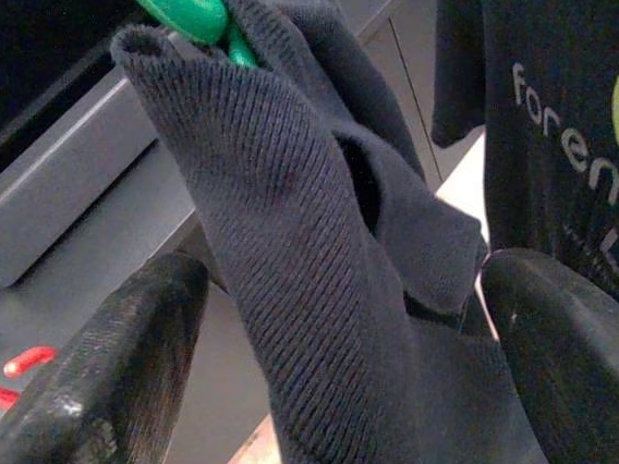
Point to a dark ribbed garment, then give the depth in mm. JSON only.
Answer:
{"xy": [316, 265], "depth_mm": 69}

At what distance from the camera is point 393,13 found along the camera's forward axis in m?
0.537

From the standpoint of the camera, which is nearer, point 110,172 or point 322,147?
point 322,147

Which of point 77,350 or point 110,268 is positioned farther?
point 110,268

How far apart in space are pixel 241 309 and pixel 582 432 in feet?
0.180

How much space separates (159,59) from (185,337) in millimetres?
47

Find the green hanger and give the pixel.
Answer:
(179, 8)

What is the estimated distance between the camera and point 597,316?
0.219ft

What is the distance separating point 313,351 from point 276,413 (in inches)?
0.46

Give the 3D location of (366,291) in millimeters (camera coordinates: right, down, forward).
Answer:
(9, 10, 71)

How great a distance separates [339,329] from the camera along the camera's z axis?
0.068m

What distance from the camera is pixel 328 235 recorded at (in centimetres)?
6.9

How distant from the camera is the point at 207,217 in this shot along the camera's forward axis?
7.7 cm

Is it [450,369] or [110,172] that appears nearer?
[450,369]

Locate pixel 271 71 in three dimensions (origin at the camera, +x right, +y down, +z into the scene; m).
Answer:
(-0.006, -0.026, 0.073)

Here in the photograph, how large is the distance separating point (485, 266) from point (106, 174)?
0.533 meters

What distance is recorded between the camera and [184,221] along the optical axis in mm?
448

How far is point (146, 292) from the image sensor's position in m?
0.074

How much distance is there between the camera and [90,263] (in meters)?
0.484
